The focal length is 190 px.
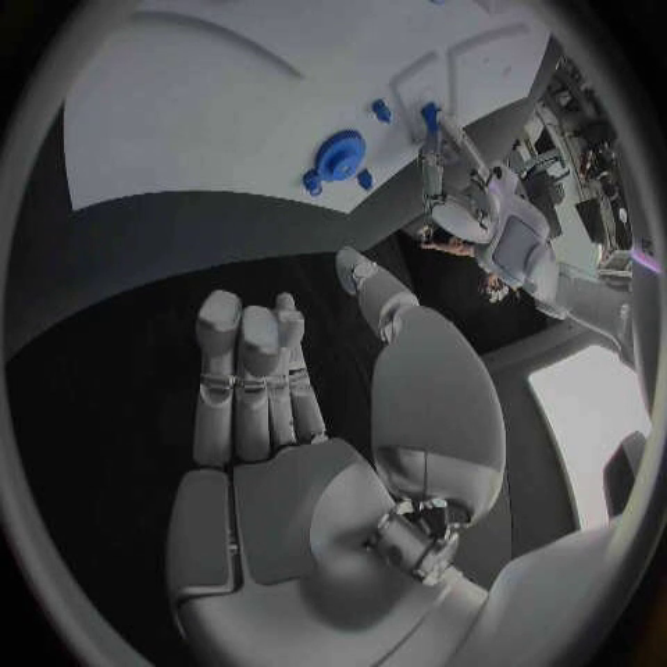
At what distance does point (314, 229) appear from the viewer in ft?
1.206

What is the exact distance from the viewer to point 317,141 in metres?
0.149

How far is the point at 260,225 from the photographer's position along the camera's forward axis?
0.250 m

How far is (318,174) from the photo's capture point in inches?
7.21

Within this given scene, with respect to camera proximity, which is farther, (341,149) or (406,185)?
(406,185)

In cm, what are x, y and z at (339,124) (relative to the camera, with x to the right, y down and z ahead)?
(1.1, -16.0, 13.8)

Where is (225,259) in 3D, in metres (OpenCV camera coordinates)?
(-0.170, -0.098, 0.276)

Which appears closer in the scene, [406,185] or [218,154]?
[218,154]

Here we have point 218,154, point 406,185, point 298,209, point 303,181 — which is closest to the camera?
point 218,154

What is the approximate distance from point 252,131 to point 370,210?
13.99 inches

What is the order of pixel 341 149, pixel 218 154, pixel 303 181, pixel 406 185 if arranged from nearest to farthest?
pixel 218 154
pixel 341 149
pixel 303 181
pixel 406 185

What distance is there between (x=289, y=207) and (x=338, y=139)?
0.120 metres

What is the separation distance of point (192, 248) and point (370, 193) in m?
0.304

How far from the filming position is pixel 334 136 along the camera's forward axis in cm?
14.8

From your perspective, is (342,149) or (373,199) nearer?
(342,149)

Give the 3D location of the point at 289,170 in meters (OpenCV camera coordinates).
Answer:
(-0.041, -0.140, 0.171)

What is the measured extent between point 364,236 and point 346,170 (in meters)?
0.450

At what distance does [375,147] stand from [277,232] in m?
0.189

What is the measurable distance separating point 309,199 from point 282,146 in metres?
0.112

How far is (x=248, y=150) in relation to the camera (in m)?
0.122

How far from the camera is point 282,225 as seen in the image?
28.5cm

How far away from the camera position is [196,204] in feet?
0.467

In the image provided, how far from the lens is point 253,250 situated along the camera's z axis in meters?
0.307
